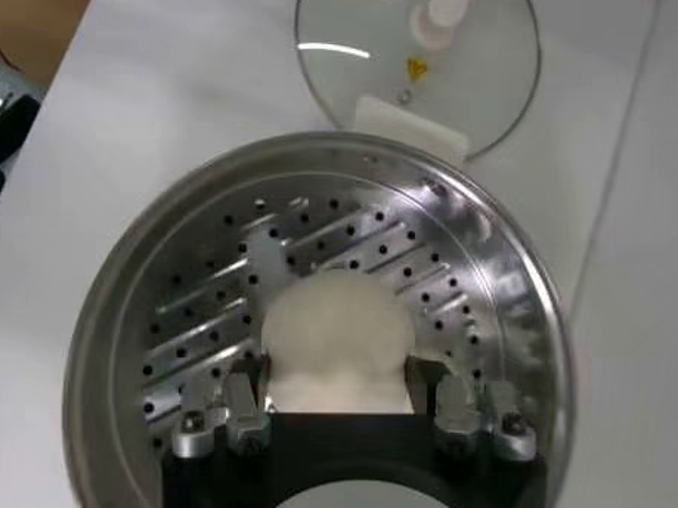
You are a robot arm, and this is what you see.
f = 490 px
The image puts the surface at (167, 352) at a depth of 0.321 m.
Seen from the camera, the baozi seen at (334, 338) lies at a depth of 0.234 m.
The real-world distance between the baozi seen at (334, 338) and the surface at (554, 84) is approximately 0.480 m.
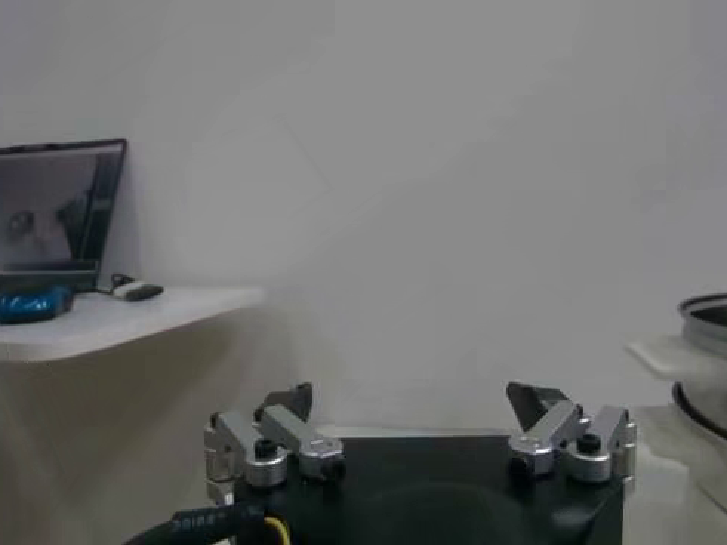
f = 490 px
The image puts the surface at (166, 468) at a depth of 0.807 m.
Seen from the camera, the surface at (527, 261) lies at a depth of 0.636 m.
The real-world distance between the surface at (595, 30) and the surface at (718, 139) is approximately 0.200 m.
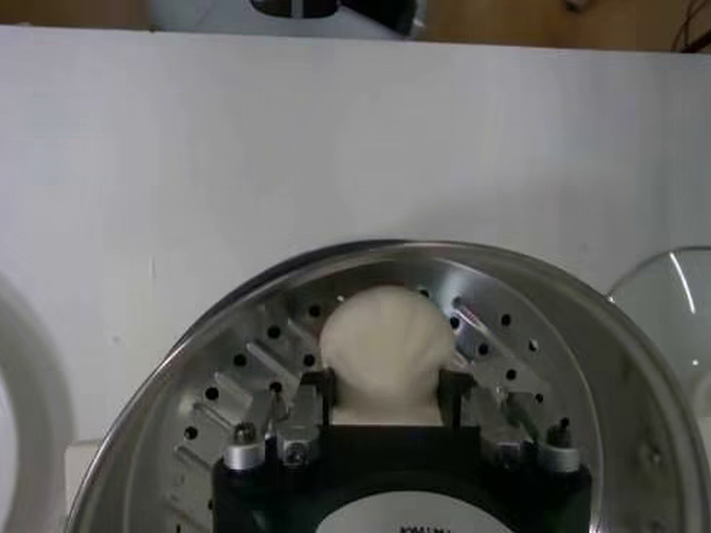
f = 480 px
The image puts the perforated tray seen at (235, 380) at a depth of 0.253 m.
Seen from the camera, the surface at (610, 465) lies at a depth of 0.288 m.
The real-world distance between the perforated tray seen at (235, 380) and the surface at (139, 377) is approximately 0.175 m.
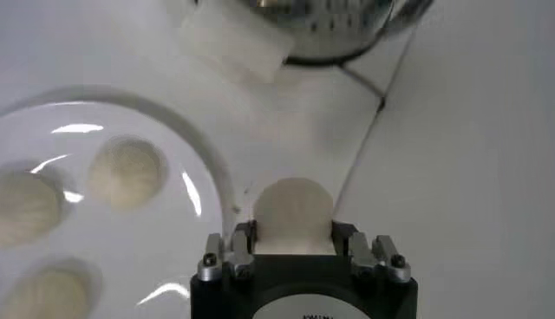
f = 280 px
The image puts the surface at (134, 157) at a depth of 0.381 m.
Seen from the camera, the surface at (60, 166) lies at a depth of 0.354 m.
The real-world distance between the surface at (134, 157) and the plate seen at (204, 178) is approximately 0.098 m.
